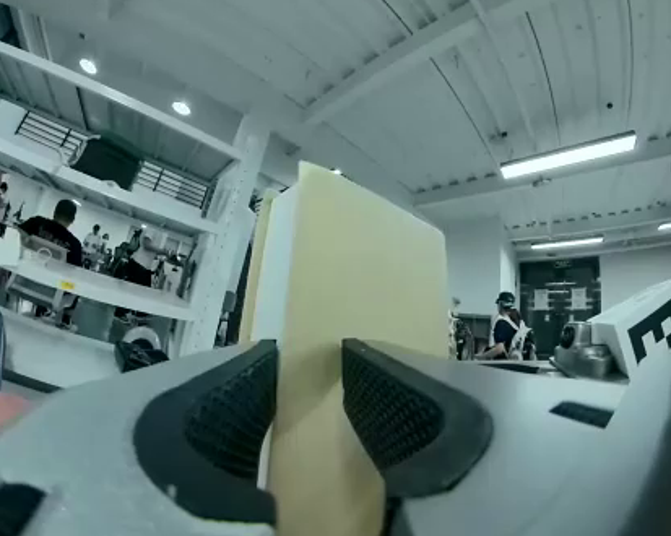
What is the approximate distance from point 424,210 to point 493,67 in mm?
2511

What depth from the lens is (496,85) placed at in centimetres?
135.5

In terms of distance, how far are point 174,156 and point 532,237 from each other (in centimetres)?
516.8

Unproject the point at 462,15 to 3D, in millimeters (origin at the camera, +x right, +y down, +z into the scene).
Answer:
(767, -1347, 855)

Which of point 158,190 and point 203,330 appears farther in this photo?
point 158,190

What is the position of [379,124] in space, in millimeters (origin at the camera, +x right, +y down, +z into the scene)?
(442, -1335, 2047)

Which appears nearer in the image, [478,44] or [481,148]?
[478,44]

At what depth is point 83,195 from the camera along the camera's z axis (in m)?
0.939

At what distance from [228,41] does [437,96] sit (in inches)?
67.12

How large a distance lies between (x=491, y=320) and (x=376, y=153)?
2.896 metres

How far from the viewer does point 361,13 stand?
3.305 ft

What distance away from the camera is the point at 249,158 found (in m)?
1.151

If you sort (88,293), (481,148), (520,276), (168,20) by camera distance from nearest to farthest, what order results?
(88,293)
(168,20)
(481,148)
(520,276)

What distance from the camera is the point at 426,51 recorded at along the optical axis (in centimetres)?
108.1

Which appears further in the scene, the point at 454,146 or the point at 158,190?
the point at 158,190

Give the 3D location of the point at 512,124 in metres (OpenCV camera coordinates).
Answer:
(1.602, -1.178, 1.693)

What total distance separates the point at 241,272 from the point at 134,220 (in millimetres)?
2364

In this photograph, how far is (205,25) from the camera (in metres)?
1.062

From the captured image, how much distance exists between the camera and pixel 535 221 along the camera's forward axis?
344.9cm

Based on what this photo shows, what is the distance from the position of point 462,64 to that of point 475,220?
2924mm

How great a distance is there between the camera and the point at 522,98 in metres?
1.207

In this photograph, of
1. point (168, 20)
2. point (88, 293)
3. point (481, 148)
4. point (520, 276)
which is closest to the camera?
point (88, 293)

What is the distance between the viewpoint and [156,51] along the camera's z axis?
43.05 inches
